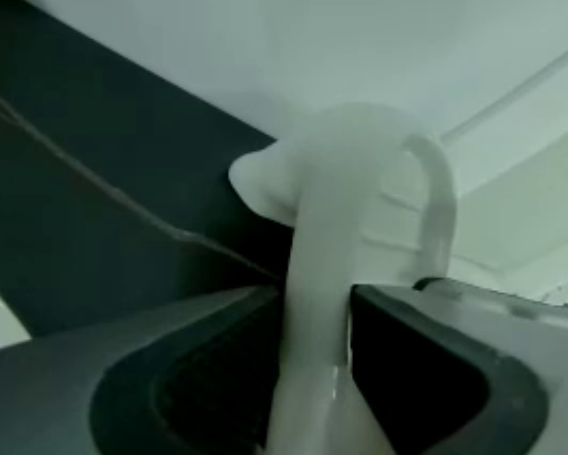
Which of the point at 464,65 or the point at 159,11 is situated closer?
the point at 159,11

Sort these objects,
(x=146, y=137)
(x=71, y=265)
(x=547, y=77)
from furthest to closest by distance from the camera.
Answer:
(x=547, y=77) → (x=146, y=137) → (x=71, y=265)

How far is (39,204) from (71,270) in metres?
0.023

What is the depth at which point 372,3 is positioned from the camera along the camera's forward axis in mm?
110

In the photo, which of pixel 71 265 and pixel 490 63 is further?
pixel 490 63

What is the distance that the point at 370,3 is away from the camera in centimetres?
11.0

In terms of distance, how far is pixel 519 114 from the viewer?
181 millimetres

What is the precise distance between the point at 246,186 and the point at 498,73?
15.7 centimetres

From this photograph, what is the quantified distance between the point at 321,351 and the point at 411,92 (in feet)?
0.454

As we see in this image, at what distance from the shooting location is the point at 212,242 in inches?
5.55

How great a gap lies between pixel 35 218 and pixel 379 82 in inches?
6.32

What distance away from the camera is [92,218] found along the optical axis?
0.341 ft

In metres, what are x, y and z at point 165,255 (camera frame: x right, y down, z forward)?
(-0.045, 0.012, 0.124)

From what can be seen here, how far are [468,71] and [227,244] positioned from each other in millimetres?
157

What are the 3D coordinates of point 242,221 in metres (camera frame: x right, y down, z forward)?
(-0.019, -0.003, 0.151)

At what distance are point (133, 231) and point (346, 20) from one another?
123mm

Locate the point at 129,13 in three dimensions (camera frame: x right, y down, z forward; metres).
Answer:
(-0.068, -0.085, 0.108)

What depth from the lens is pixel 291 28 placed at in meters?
0.121

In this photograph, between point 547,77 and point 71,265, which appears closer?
point 71,265

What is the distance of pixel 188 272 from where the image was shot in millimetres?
135

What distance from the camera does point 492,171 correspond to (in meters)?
0.243

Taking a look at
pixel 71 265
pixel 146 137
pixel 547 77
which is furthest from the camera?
pixel 547 77

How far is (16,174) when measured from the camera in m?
0.088
